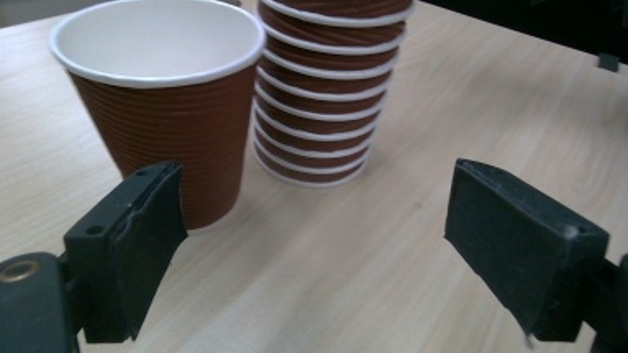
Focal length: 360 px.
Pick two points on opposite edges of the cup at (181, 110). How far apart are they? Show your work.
Real size ≈ 7.3 cm
Edges: (78, 93), (248, 122)
Apparent size = √((248 - 78)² + (122 - 93)²) = 172 px
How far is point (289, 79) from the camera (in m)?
0.197
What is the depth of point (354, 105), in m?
0.203
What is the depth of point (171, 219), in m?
0.089
